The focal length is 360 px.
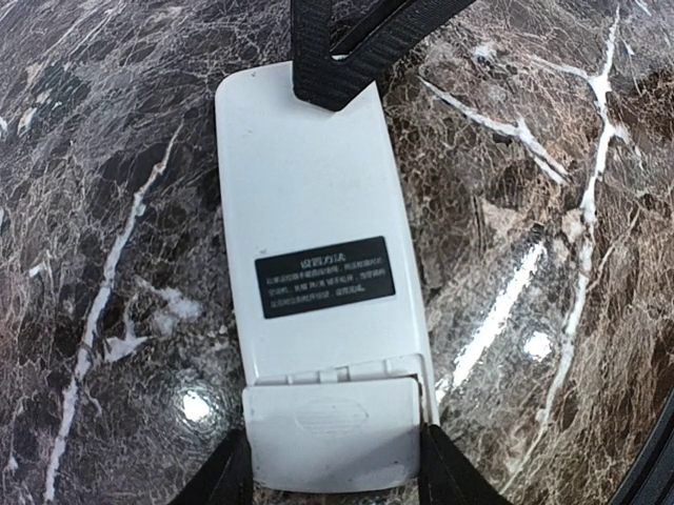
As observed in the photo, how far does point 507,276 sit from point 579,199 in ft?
0.164

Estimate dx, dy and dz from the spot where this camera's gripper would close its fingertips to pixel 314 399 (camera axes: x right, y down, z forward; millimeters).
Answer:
(-6, -15, 0)

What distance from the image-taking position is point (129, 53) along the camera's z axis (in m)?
0.136

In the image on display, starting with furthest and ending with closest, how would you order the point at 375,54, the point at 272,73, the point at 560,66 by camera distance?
the point at 560,66, the point at 272,73, the point at 375,54

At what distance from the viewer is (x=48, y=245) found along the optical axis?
120 mm

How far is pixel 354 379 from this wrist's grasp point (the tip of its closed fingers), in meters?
0.020

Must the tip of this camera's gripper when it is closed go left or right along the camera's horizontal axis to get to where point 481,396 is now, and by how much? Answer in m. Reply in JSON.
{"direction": "right", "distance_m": 0.050}

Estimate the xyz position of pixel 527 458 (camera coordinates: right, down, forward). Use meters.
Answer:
(0.074, 0.076, 0.105)

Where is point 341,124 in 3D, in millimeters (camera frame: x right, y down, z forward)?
(4, -40, 106)

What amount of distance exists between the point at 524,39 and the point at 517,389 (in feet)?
0.516

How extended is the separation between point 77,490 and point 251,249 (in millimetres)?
129

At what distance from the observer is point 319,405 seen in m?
0.092

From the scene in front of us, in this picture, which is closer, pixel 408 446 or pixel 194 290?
pixel 408 446

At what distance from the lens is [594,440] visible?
0.105m

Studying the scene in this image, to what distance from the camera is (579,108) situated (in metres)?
0.130

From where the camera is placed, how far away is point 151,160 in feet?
0.411

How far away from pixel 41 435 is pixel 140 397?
0.060 metres

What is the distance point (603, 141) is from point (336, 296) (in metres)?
0.142

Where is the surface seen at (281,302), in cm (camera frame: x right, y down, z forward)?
(-1.3, 1.3, 9.8)

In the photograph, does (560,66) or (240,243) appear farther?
(560,66)

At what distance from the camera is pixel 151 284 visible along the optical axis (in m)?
0.117

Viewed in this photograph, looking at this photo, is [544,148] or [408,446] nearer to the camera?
[408,446]

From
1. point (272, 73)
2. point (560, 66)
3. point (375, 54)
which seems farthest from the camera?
point (560, 66)

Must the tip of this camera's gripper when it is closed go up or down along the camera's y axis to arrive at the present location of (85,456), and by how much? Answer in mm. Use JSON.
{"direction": "down", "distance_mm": 26}

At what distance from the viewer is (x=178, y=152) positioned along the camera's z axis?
0.126 m

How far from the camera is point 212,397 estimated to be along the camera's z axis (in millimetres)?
111

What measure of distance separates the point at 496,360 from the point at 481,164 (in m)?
0.071
